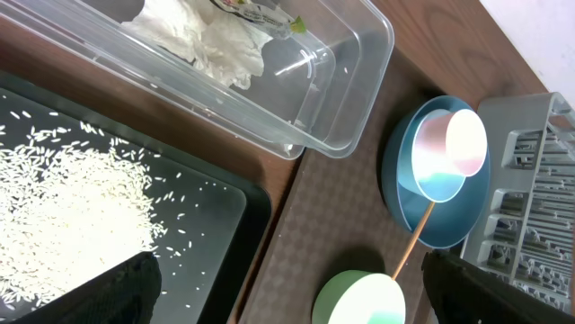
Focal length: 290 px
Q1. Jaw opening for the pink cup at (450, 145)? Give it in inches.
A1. Close to 3.3in.

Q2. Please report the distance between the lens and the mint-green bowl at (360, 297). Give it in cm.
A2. About 37.3cm from the camera.

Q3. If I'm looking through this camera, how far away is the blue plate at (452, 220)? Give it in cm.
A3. That's 42.6cm.

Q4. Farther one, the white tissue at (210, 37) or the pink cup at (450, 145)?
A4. The pink cup, by depth.

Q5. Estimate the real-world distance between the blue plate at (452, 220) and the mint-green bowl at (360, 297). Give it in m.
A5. About 0.180m, straight-line.

